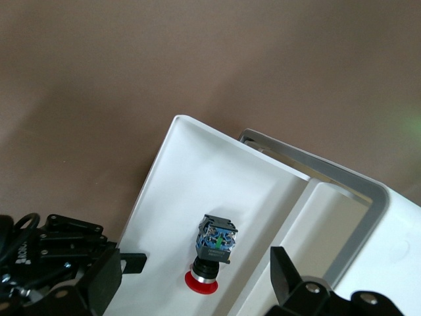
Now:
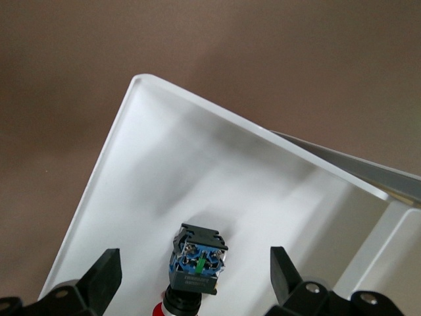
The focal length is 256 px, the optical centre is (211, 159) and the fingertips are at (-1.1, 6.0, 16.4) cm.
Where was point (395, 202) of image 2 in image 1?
[312, 180]
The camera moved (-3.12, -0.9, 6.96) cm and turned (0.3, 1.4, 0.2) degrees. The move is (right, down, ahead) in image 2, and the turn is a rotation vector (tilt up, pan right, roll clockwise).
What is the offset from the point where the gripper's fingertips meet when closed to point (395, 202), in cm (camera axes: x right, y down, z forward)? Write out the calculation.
In image 1: (312, 180)
Lens distortion: small
Without the rotation = (312, 180) rotated by (-0.3, -1.4, -0.2) degrees = (305, 181)
Disparity in x = 305 - 395 = -90 px
Pixels from centre = 305 - 211 = 94 px
Depth = (focal length * move right - pixels from centre * move ahead) / disparity = (256 * (-3.12) - 94 * 6.96) / (-90) = (-798.72 - 654.24) / (-90) = -1452.96 / (-90) = 16.1 cm
Right of the camera ~ 11.7 cm
Down from the camera ~ 2.8 cm
Offset = (right, down, depth) - fingertips = (11.7, 2.8, 16.1) - (-1.1, 6.0, 16.4) = (12.8, -3.2, -0.3) cm
Between the fingers? no
